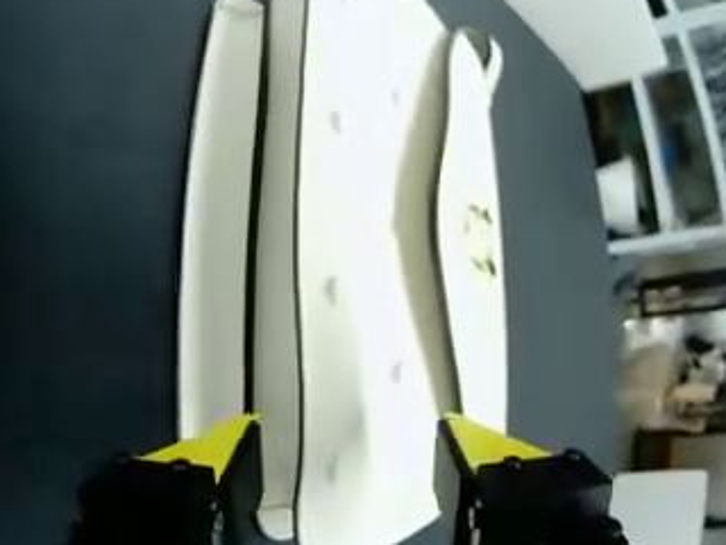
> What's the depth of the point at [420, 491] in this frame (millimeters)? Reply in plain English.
The depth of the point at [420, 491] is 143 mm.
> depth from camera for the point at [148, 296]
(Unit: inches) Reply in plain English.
The camera sees the point at [148, 296] at a depth of 5.5 in.
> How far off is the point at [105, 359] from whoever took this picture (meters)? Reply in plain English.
The point at [105, 359] has a depth from the camera of 0.128 m.
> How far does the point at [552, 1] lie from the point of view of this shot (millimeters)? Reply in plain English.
In this image, the depth of the point at [552, 1] is roughly 433 mm.
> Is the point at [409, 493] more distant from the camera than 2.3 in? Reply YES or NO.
YES
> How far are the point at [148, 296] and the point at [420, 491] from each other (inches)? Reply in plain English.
Measured point to point, the point at [148, 296] and the point at [420, 491] are 4.2 in apart.
